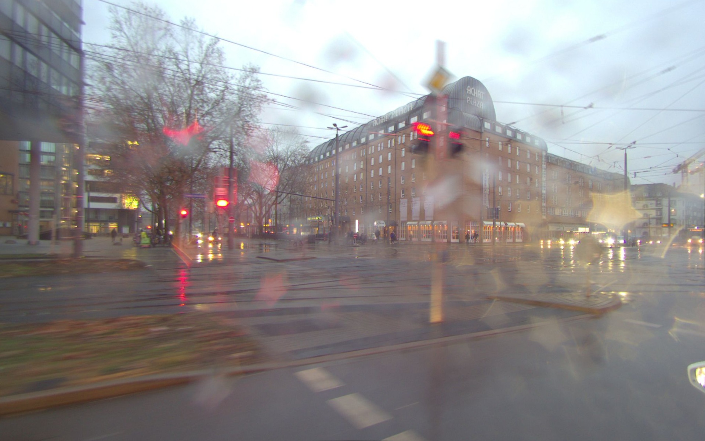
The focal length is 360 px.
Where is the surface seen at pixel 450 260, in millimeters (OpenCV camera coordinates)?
(1588, 586, 6005)

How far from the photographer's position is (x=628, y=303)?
25.2 feet

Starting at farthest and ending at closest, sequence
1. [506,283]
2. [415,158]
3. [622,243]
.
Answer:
1. [622,243]
2. [506,283]
3. [415,158]

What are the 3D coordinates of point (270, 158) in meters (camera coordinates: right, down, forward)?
(-13.70, -10.07, 58.29)

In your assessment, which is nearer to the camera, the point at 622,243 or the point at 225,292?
the point at 225,292

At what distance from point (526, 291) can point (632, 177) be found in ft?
77.0

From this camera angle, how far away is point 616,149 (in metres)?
22.9

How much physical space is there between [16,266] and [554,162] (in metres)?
29.3

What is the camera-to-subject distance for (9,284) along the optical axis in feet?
32.6

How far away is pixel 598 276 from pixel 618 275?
33.9 inches

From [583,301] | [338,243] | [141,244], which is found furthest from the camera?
[338,243]

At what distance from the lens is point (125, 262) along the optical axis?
48.8 feet

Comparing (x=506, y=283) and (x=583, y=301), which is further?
(x=506, y=283)

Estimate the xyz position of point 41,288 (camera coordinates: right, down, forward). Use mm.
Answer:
(-7746, 1555, 8934)

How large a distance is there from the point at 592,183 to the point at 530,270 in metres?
13.2

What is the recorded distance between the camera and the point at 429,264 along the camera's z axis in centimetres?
603

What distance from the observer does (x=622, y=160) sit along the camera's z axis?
898 inches

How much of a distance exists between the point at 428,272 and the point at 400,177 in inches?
2820

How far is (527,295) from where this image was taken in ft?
26.2

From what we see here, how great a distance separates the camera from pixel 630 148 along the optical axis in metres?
22.5

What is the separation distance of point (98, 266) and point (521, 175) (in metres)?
76.6

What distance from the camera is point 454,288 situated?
10.3 m

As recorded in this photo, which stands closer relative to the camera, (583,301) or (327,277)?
(583,301)
